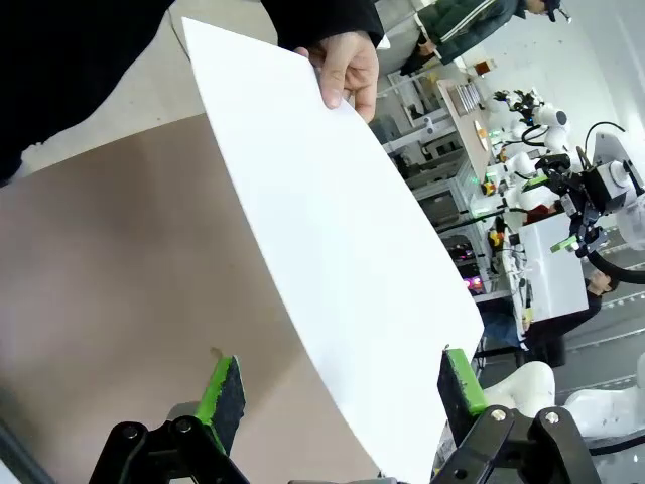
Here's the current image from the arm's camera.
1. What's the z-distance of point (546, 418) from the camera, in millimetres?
Its depth is about 83 mm.
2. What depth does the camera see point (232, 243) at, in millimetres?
It's about 411 mm away.
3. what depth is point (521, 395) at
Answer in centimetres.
It's 67.3 cm away.
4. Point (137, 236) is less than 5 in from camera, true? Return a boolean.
False
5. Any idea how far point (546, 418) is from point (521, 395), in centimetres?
That's roughly 75.3 cm.
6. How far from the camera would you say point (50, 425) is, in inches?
That's 8.2 in.
